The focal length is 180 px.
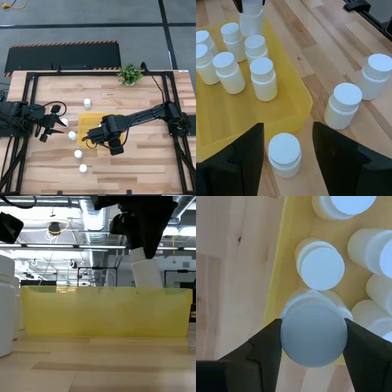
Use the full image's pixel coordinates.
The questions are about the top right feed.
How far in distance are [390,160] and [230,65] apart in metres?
0.25

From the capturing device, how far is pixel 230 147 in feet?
0.23

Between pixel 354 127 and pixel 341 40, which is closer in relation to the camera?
pixel 354 127

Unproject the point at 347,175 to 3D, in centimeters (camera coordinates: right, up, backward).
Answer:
(2.0, -2.9, -6.7)

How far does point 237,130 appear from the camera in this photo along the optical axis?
0.28 meters

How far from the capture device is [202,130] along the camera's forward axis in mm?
278

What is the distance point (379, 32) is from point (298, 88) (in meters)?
0.27

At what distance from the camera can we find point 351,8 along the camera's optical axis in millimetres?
459

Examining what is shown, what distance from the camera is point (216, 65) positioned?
264 millimetres

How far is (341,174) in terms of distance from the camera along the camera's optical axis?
72 millimetres

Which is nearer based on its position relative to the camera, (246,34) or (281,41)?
(246,34)

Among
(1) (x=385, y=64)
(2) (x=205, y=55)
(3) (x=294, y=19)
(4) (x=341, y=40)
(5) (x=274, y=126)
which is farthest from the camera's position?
(3) (x=294, y=19)

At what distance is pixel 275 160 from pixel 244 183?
13.0 centimetres

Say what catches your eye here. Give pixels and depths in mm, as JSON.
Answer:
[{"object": "basket", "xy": [207, 125], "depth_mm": 283}]

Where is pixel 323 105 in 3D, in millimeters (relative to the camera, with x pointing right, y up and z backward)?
(48, -13, -307)

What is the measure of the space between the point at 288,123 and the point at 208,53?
18.6 cm

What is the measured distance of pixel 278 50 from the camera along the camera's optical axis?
0.986 feet

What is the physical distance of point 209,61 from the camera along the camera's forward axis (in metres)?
0.29
